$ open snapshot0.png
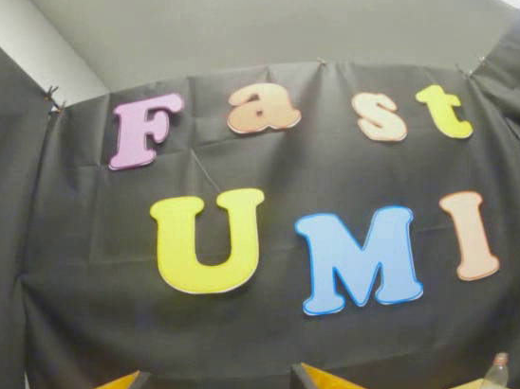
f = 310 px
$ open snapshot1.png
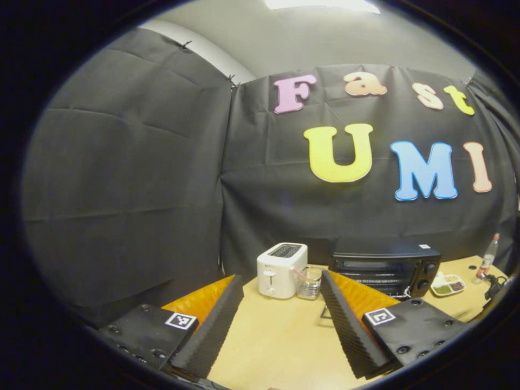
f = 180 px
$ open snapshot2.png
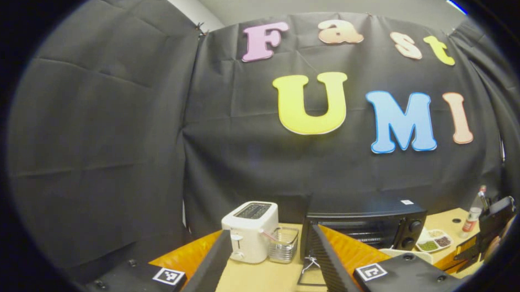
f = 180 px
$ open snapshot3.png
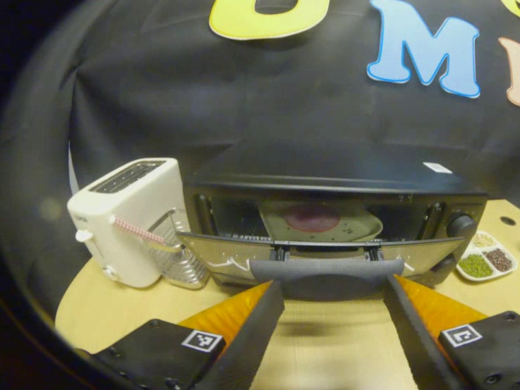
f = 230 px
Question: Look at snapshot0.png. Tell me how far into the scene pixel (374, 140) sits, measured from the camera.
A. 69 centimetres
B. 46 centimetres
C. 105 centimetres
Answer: C.

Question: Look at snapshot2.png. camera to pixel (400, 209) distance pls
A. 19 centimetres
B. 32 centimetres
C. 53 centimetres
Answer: B.

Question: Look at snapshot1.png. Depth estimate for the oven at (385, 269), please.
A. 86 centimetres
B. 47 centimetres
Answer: B.

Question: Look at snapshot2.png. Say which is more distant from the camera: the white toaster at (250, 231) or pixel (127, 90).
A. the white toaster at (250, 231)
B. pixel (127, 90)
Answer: B.

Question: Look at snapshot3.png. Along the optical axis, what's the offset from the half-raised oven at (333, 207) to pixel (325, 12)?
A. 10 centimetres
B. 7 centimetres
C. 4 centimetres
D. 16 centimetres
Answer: D.

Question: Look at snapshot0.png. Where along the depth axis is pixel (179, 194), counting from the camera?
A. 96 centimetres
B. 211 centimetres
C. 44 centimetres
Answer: A.

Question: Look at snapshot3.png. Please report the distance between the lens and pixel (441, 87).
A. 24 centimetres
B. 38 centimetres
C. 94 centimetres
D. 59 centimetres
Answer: B.

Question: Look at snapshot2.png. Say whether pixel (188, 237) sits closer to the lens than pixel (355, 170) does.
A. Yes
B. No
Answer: B.

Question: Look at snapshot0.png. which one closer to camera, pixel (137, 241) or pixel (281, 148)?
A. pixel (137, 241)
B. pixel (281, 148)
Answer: A.

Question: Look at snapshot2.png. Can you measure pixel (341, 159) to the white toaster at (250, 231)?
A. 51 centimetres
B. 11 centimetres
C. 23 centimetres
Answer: A.

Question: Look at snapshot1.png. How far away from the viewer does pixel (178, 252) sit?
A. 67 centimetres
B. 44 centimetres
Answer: A.

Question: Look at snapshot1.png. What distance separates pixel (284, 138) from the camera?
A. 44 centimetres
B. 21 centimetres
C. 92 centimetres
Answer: C.

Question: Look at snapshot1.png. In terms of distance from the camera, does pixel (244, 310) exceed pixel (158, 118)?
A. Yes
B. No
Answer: B.

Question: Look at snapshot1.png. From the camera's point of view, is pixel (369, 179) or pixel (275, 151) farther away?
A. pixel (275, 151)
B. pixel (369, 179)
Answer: A.

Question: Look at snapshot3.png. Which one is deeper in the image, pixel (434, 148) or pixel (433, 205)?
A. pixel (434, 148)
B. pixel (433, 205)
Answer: A.

